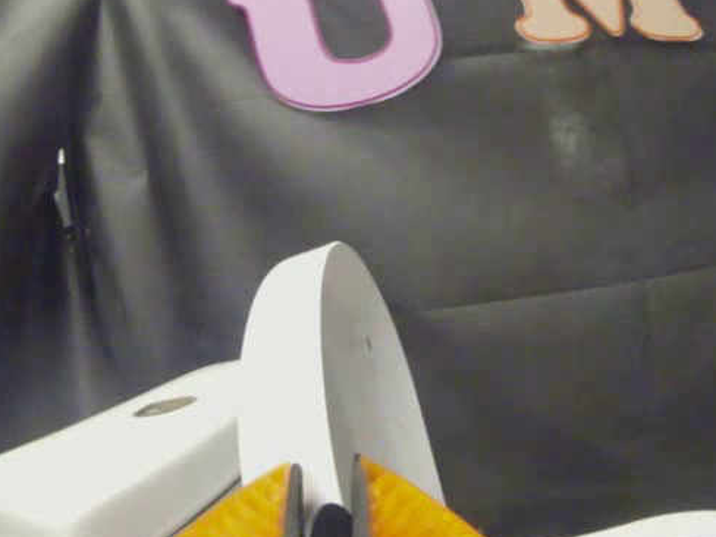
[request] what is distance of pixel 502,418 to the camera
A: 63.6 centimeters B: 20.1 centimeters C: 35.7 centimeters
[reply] A
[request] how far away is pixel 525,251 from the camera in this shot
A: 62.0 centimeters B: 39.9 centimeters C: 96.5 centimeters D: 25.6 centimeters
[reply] A
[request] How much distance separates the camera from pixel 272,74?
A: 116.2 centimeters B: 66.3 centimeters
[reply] B
